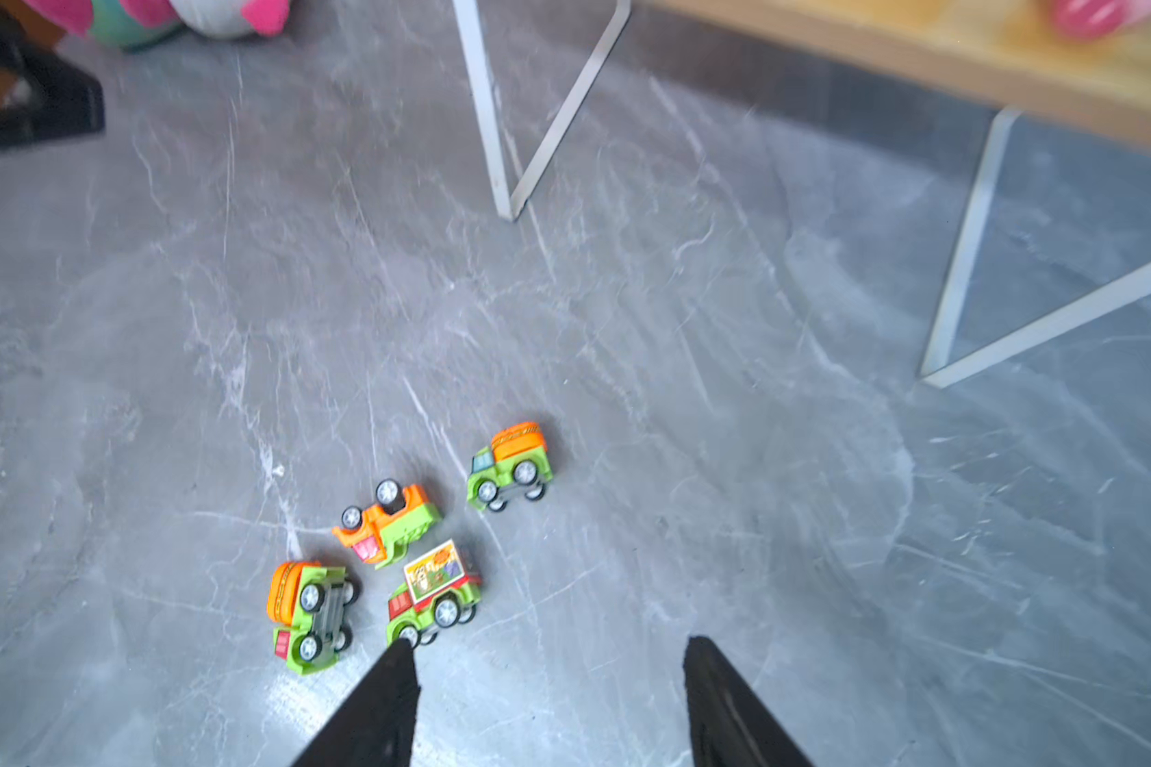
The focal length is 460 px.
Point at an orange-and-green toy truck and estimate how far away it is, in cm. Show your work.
Pixel: (509, 463)
Edge pixels: (469, 478), (547, 457)
Size in the image = √((547 - 469)² + (478 - 457)²) = 81 px
Actual size ≈ 4.3 cm
Distance from the camera = focal length × actual size / size in the image = 460 × 4.3 / 81 = 24.4 cm
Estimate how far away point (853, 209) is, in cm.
31.1
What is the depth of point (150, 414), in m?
0.299
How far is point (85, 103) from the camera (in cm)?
13.1
